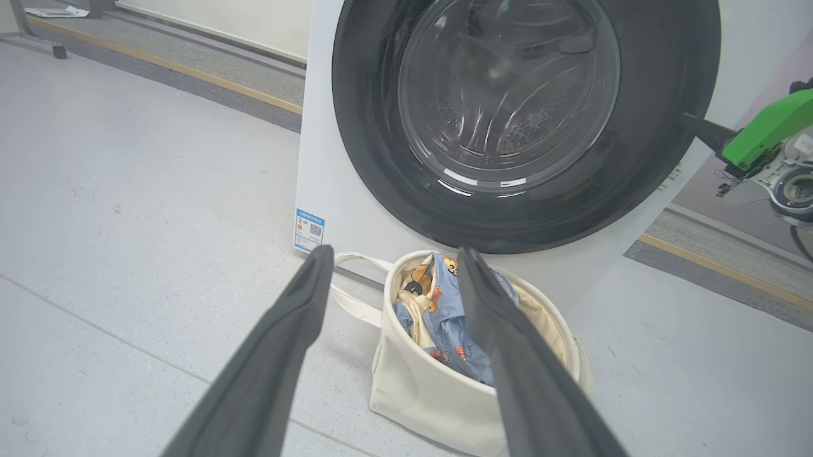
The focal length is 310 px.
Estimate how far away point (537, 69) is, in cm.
41.8
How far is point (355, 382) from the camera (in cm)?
56.0
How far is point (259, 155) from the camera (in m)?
1.10
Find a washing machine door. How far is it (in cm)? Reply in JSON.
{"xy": [660, 96], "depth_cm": 35.0}
